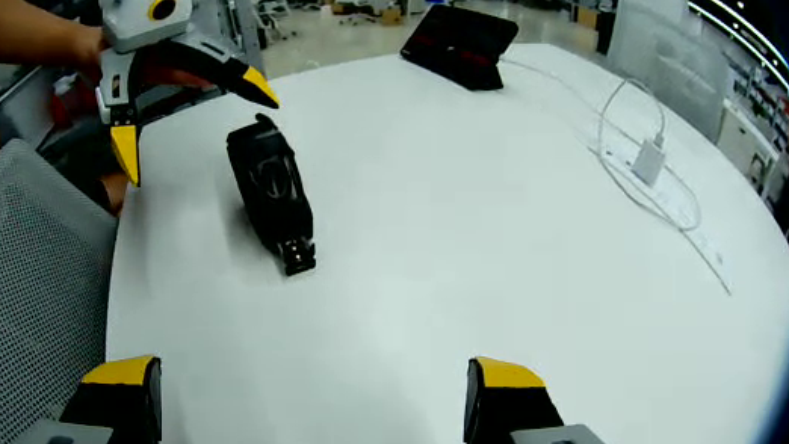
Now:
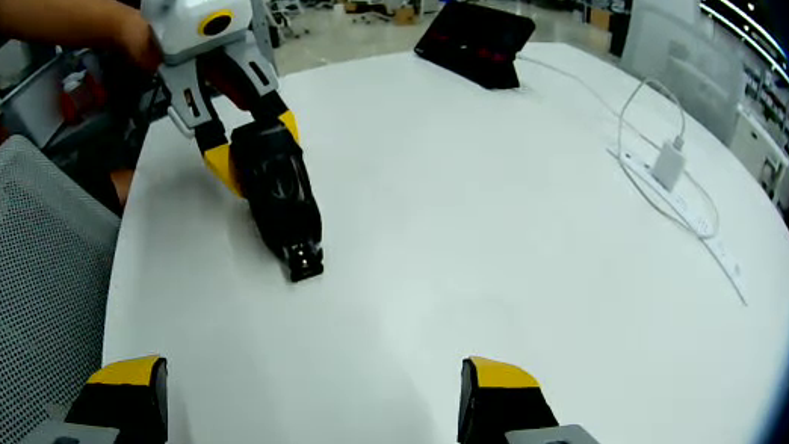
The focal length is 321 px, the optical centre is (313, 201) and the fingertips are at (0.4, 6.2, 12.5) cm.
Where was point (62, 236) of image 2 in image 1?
[62, 237]
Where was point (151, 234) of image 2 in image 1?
[150, 235]
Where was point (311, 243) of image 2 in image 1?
[304, 239]
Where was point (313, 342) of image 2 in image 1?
[307, 335]
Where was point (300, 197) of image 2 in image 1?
[292, 195]
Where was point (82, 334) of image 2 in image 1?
[84, 332]
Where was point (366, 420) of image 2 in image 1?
[361, 416]
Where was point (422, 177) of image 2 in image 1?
[408, 177]
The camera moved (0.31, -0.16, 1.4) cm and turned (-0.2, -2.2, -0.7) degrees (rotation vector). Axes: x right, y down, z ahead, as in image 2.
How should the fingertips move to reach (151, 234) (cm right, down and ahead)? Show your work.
In image 1: (150, 235)
Lens distortion: too large to triangulate
Depth by eye ≈ 27.7 cm
Right of the camera ≈ -15.4 cm
Down from the camera ≈ 3.1 cm
From the fingertips = (right, down, depth) - fingertips = (-15.4, 3.1, 27.7) - (0.4, 6.2, 12.5) = (-15.8, -3.1, 15.2) cm
Between the fingers? no
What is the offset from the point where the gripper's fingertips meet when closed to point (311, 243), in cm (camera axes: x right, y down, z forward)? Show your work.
In image 1: (304, 239)
Lens distortion: small
Corrected for the turn = (304, 239) rotated by (0.2, 2.2, 0.7) degrees = (316, 238)
Parallax in x = 316 - 311 = 5 px, too small to triangulate
Depth by eye ≈ 22.0 cm
Right of the camera = (x - centre x) · depth / focal length = (311 - 313) · 22.0 / 321 = -0.1 cm
Down from the camera = (y - centre y) · depth / focal length = (243 - 201) · 22.0 / 321 = 2.9 cm
From the fingertips = (right, down, depth) - fingertips = (-0.1, 2.9, 22.0) - (0.4, 6.2, 12.5) = (-0.5, -3.3, 9.5) cm
Between the fingers? no
